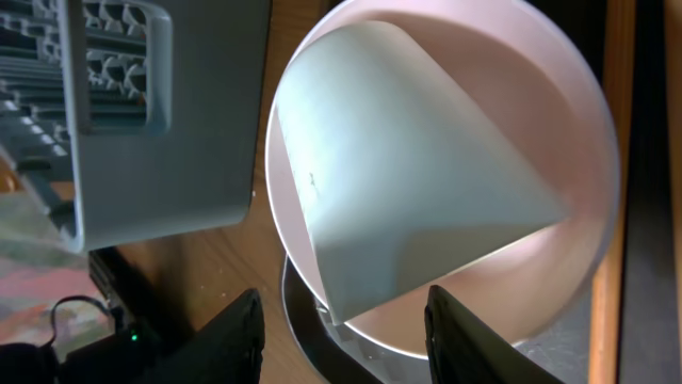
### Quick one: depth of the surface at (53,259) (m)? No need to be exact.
0.78

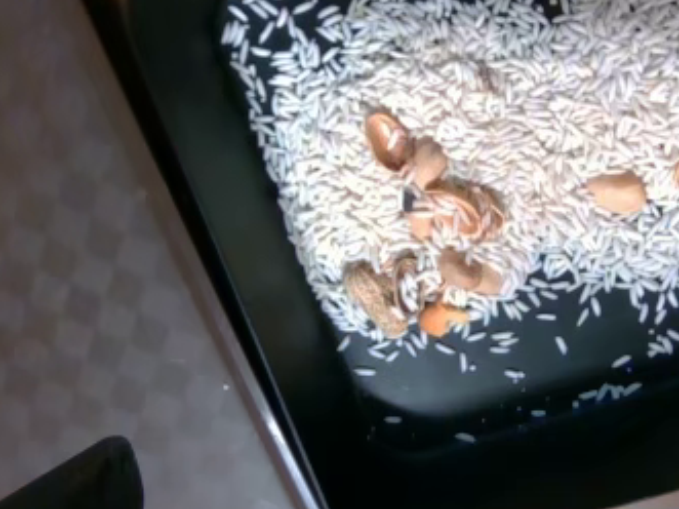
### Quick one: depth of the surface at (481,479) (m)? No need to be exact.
0.21

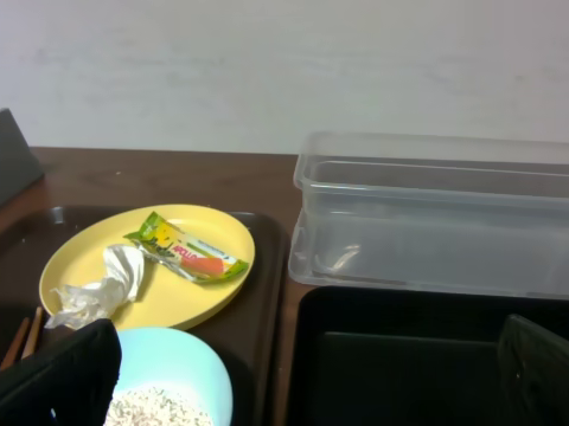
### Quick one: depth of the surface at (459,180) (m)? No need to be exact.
0.41

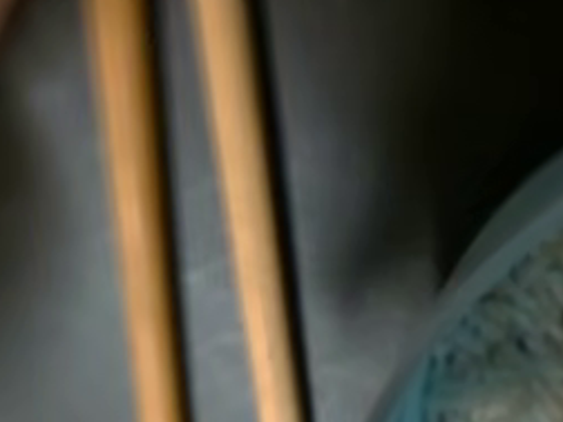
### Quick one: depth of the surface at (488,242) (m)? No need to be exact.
0.10

